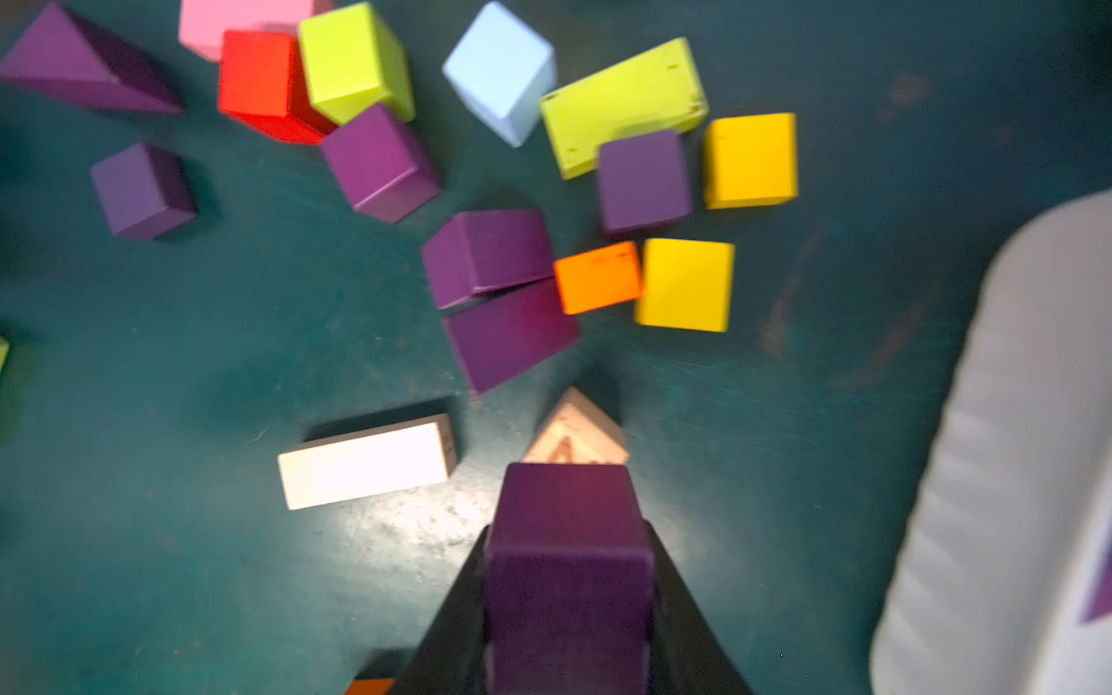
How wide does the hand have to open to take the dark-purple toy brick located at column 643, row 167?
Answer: ~3.2 cm
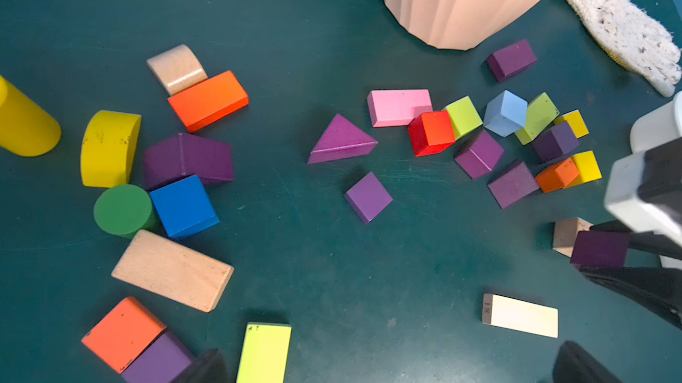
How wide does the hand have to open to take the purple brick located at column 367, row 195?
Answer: ~3.0 cm
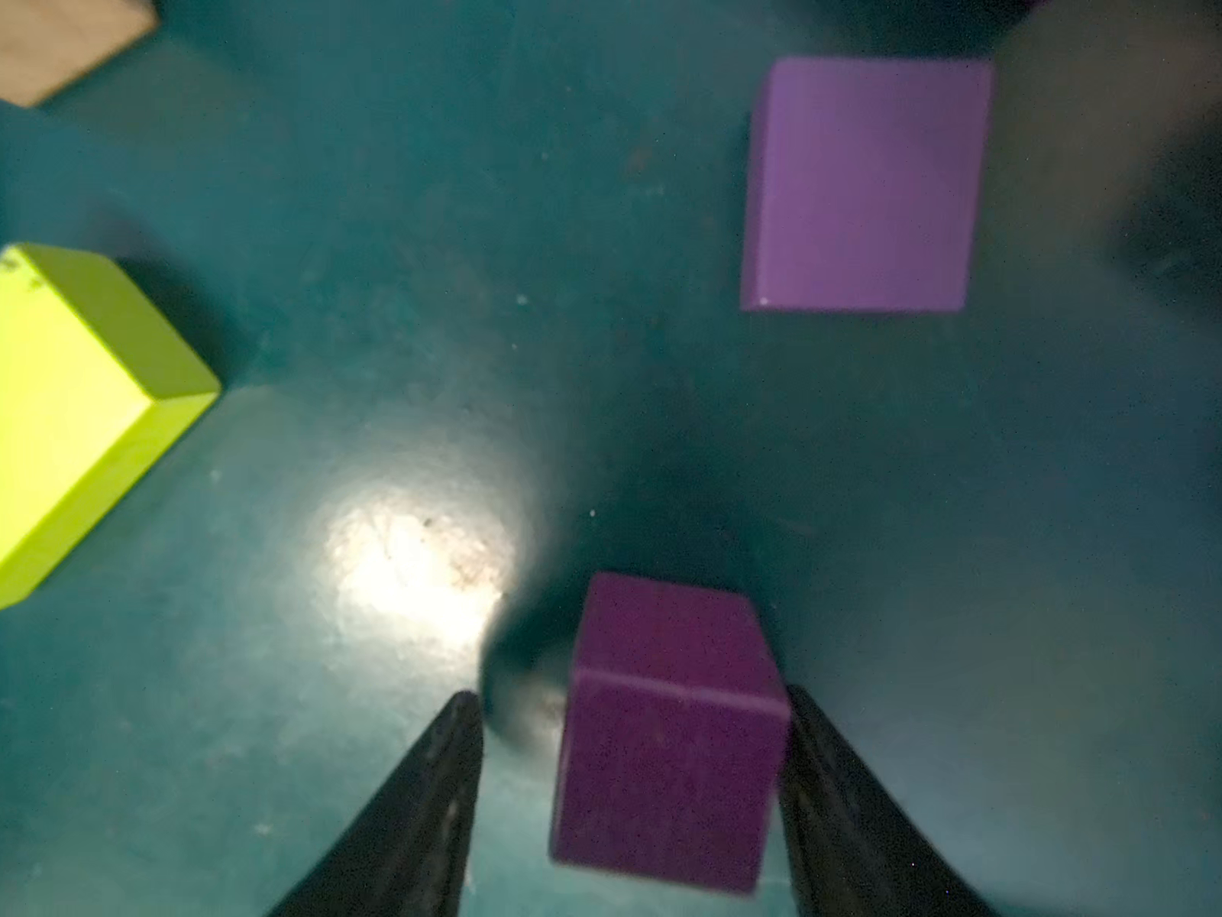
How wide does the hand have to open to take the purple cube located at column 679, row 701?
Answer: ~2.8 cm
